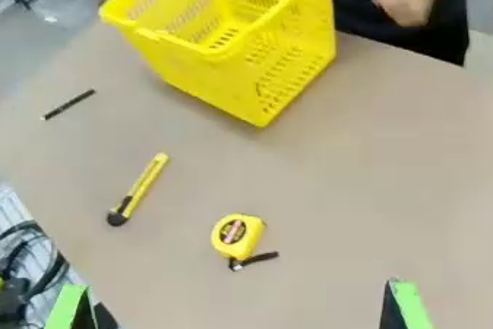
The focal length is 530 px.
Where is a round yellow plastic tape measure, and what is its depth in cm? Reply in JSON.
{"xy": [237, 233], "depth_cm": 68.1}
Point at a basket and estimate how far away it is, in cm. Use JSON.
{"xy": [227, 16], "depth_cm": 103.8}
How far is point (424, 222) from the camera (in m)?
0.61
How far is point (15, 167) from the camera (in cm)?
100.5
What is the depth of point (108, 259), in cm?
75.5
